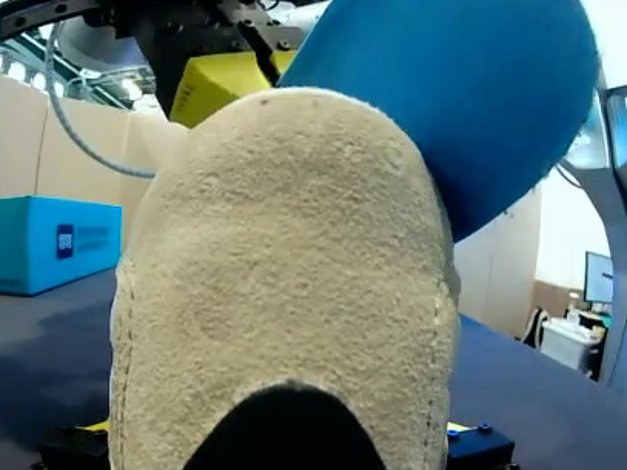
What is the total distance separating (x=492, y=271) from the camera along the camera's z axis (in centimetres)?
237.1

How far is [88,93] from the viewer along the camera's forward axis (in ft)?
13.650

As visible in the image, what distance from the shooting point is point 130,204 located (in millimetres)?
2398

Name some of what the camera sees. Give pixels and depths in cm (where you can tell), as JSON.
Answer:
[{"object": "shoe", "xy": [282, 295], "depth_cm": 5.3}, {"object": "insole", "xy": [453, 62]}]

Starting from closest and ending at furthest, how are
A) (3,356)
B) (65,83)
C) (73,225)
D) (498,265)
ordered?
1. (3,356)
2. (73,225)
3. (498,265)
4. (65,83)

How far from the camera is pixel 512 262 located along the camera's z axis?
2.454 meters

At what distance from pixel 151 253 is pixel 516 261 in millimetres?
3041

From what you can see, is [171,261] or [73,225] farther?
[73,225]

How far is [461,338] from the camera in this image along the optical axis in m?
0.339

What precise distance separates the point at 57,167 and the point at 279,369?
2.712 meters

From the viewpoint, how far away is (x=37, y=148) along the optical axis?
1.709m

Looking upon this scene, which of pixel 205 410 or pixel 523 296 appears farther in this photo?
pixel 523 296

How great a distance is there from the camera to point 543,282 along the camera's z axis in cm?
249.3

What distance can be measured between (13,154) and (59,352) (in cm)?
237.7

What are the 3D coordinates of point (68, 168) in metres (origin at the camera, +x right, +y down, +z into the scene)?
(-1.848, -0.600, 1.968)

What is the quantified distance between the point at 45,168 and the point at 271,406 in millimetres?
2685

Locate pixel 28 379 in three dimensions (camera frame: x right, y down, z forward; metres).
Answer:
(-0.186, 0.087, 0.135)

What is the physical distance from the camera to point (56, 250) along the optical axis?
1.260 ft
